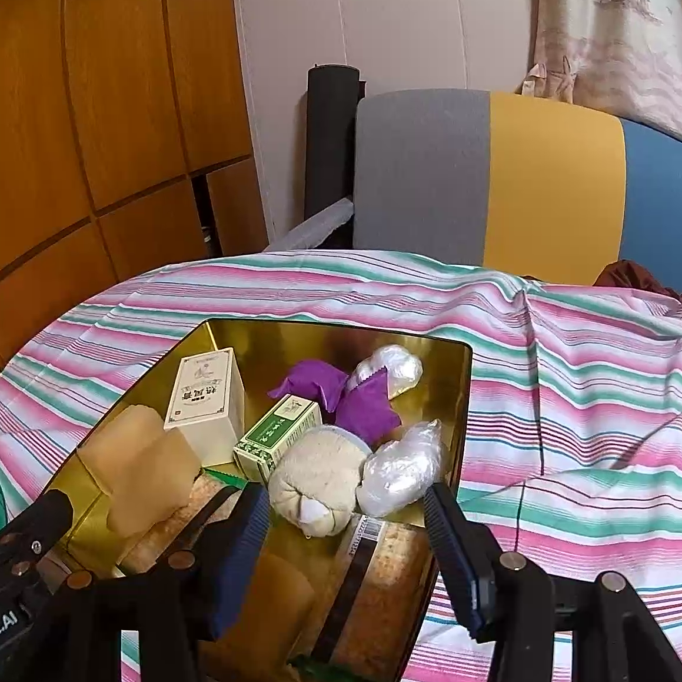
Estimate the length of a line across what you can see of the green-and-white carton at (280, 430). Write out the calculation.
Actual size ≈ 7.6 cm
Opposite edges: (242, 472), (309, 400)
Size in the image = √((309 - 242)² + (472 - 400)²) = 98 px
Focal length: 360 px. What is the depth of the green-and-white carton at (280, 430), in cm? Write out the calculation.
Distance = focal length × actual size / size in the image = 360 × 7.6 / 98 = 27.9 cm
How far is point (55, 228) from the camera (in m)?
0.565
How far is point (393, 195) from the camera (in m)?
0.883
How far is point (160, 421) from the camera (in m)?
0.262
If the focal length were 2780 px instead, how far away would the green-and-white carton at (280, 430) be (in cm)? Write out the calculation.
Distance = focal length × actual size / size in the image = 2780 × 7.6 / 98 = 215.6 cm
